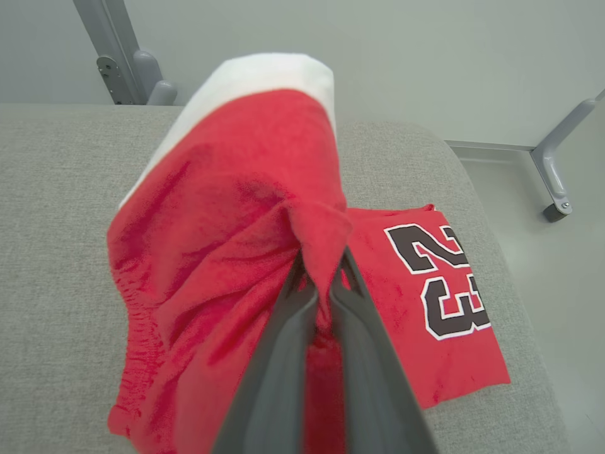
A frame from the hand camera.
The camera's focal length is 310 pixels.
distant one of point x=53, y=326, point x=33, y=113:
point x=33, y=113
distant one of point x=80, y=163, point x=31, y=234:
point x=80, y=163
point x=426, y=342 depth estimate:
8.3 inches
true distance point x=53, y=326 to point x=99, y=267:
1.8 inches
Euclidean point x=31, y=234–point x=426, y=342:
11.6 inches
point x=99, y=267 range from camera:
8.8 inches
